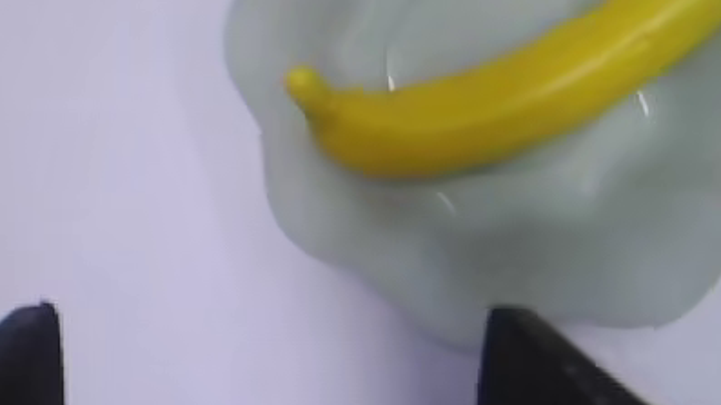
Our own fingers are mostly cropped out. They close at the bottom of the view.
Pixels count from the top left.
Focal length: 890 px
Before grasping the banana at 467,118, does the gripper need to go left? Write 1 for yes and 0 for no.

0

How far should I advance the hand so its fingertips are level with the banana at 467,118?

219 mm.

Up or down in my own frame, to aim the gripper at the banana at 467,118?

Down.

